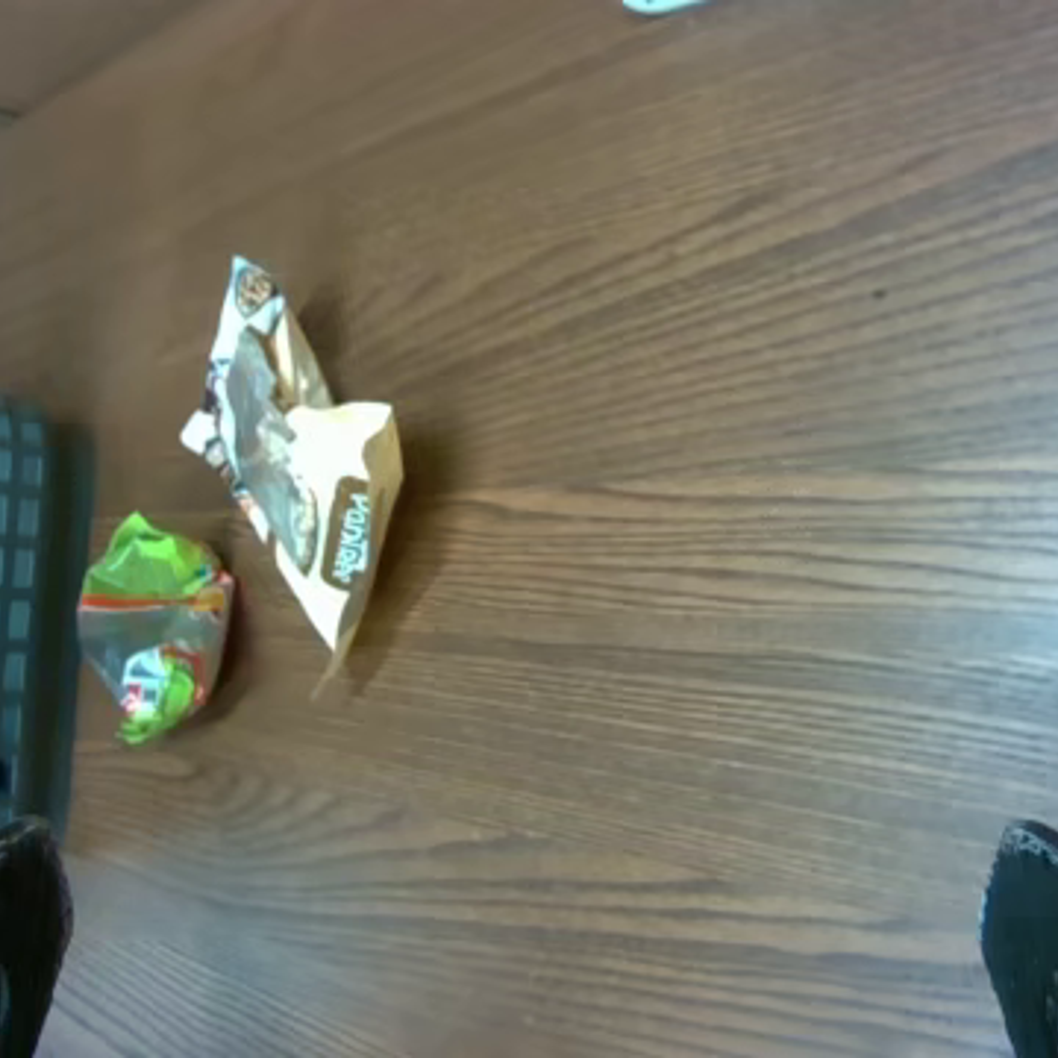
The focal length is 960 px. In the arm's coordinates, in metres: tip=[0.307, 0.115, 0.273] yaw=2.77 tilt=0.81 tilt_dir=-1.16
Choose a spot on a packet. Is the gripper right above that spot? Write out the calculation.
Packet: at (304, 451)
Spot straight below the gripper: (1024, 708)
Offset right in the picture ≈ -0.320 m
Offset up in the picture ≈ 0.116 m
Picture right, in the arm's axes = (cos(yaw), sin(yaw)) = (cos(2.77), sin(2.77)) = (-0.932, 0.363)
Picture up, in the arm's axes = (-sin(yaw), cos(yaw)) = (-0.363, -0.932)
Move = offset right · picture right + offset up · picture up = -0.320 · (-0.932, 0.363) + 0.116 · (-0.363, -0.932) = (0.256, -0.224) m
New position = tip + move = (0.307, 0.115) + (0.256, -0.224) = (0.563, -0.109) m
Length of the move = √(0.256² + (-0.224)²) = 0.340 m
Lined up (within 0.02 m)? 0.340 ≥ 0.02, so no
